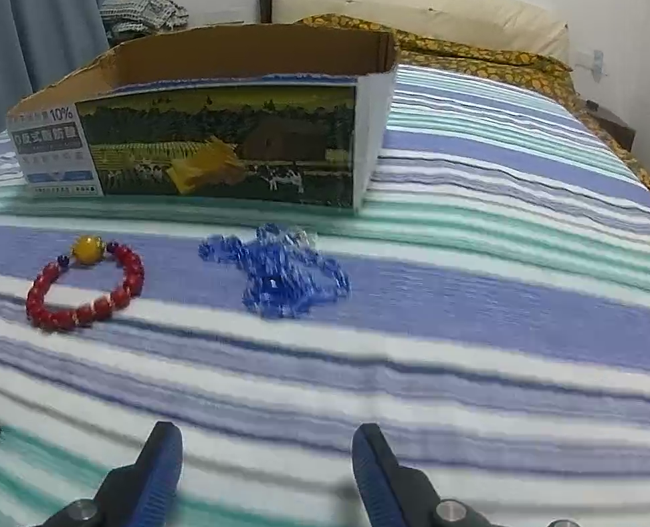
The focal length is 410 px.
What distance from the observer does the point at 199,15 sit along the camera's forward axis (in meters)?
2.17

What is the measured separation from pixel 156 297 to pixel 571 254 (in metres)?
0.25

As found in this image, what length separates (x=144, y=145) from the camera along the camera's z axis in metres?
0.24

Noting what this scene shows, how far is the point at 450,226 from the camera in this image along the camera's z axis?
9.61 inches

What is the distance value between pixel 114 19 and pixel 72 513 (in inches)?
98.52

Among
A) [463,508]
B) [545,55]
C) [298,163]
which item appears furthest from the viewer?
[545,55]

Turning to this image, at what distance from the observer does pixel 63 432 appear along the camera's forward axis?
0.13 meters

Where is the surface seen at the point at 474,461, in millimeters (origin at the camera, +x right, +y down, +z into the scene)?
(56, 68, 129)

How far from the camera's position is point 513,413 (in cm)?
14.4

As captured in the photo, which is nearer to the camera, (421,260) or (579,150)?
(421,260)

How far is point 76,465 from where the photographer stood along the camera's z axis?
0.12 metres

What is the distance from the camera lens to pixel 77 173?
0.26 meters

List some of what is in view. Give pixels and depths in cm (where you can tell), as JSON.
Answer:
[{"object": "necklace", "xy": [280, 271]}, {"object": "orange patterned blanket", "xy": [481, 51], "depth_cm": 185.7}, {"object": "bracelet", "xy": [86, 284]}, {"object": "pillow", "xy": [420, 11], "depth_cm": 185.5}]

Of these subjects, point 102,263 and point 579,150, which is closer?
point 102,263

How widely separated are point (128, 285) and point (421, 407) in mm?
149

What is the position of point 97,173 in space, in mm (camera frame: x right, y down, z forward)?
(-161, -71, 262)

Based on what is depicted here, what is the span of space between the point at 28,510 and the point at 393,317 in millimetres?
173

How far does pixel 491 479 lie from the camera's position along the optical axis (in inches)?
4.82
